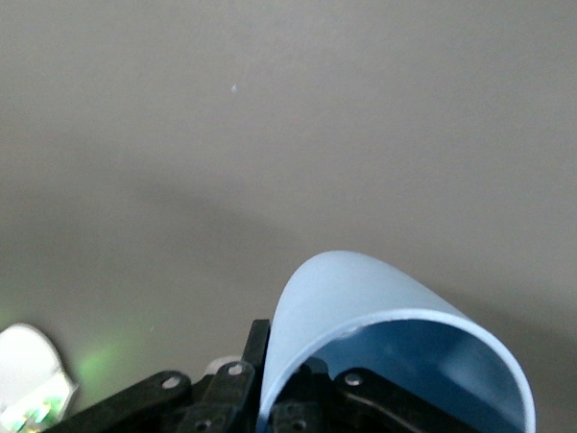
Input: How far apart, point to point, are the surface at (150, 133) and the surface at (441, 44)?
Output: 347 mm
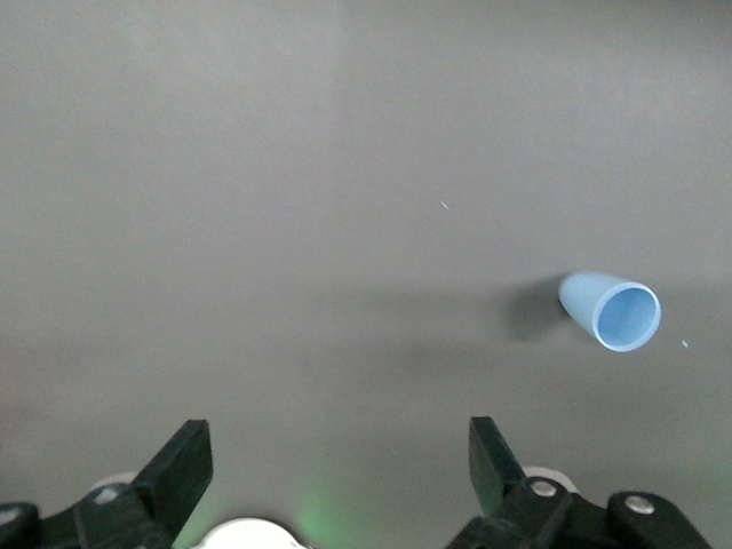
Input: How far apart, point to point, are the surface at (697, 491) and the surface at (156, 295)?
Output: 846 mm
